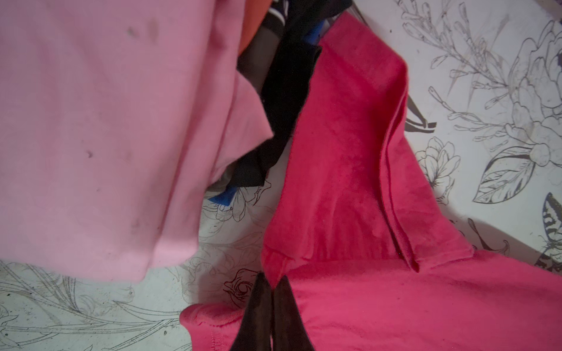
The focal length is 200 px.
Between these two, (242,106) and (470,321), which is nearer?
(242,106)

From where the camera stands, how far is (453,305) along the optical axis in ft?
0.65

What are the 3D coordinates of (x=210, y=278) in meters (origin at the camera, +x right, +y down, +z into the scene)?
(-0.062, 0.085, 0.175)

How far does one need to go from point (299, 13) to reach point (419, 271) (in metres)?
0.21

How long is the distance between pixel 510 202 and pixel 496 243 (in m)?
0.04

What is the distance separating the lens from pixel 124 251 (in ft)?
0.31

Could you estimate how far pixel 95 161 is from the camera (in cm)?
7.5

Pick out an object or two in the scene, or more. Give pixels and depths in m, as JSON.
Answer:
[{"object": "sleeve", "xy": [345, 145], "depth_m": 0.169}, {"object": "light pink t-shirt", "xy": [105, 136], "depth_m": 0.071}]

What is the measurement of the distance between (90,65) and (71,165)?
0.124 ft

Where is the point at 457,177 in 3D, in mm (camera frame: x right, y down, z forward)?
(162, 2, 189)

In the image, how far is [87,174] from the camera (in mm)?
77

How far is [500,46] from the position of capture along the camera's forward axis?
0.18m

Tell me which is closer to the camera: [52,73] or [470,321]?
[52,73]

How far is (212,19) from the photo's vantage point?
67mm

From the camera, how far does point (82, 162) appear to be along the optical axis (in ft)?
0.24

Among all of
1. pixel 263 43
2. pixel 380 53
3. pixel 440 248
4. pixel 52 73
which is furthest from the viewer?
pixel 440 248

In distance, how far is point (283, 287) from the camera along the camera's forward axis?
0.270ft

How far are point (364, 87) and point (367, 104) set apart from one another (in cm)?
1.3
